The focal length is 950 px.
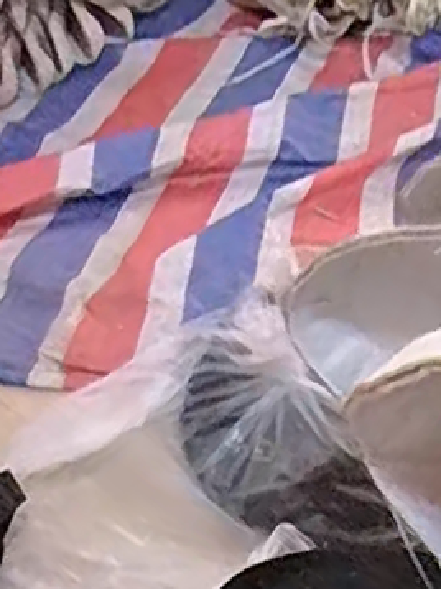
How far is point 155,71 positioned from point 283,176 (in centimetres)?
32.1

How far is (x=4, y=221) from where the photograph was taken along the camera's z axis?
3.887 ft

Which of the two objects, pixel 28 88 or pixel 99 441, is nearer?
pixel 99 441

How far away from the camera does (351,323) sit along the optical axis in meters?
0.411

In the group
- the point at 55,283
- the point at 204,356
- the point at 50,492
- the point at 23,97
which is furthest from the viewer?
the point at 23,97

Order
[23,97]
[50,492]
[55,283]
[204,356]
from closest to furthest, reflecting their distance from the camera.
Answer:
[50,492] → [204,356] → [55,283] → [23,97]

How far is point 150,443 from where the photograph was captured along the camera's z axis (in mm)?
888

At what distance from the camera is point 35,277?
1.128m

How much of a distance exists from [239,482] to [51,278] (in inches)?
16.40

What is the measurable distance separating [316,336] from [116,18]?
3.690 ft

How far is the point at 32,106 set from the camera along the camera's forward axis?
1381mm

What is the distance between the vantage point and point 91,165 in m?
1.217

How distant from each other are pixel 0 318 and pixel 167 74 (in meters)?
0.521

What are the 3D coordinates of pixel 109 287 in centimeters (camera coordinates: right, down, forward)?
(-13.0, -0.8, 111.0)

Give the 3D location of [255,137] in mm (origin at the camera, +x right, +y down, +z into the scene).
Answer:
(44, -199, 1240)

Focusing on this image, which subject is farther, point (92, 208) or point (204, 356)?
point (92, 208)

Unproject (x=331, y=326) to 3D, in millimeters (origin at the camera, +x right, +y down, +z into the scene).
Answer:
(48, 14, 413)

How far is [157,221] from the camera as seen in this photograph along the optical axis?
1.200 metres

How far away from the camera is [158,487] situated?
884 millimetres

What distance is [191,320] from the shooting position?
3.402ft

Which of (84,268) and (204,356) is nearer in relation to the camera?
(204,356)

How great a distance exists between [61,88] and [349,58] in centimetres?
42.1

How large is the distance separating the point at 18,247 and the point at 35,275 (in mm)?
56
